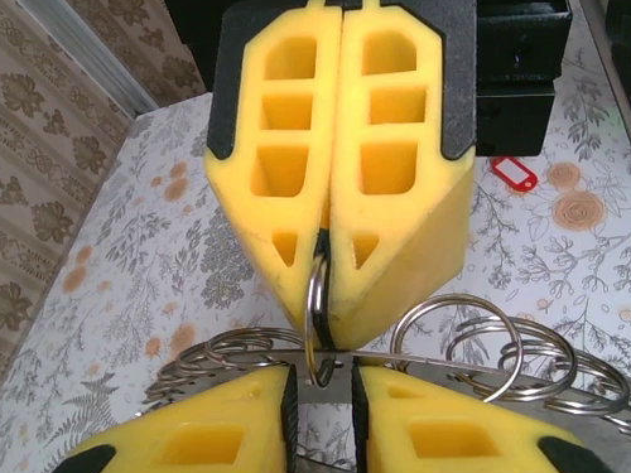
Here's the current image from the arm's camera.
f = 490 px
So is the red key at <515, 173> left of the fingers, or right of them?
right
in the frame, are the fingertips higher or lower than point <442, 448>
higher
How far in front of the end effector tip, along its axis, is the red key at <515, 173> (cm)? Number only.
35.4
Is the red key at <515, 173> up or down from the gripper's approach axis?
down
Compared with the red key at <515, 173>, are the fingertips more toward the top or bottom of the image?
bottom
